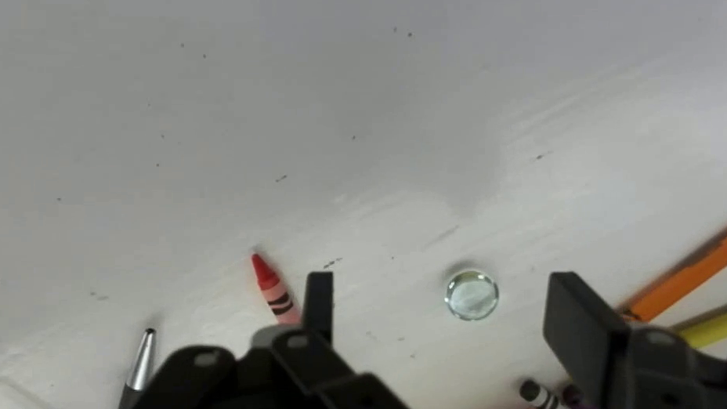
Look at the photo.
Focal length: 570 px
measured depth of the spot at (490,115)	0.206 meters
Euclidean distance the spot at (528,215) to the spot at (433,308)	0.051 meters
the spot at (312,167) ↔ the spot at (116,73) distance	0.074 meters
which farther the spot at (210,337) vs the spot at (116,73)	the spot at (210,337)
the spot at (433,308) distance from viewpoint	0.227 meters
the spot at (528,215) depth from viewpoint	0.218 meters
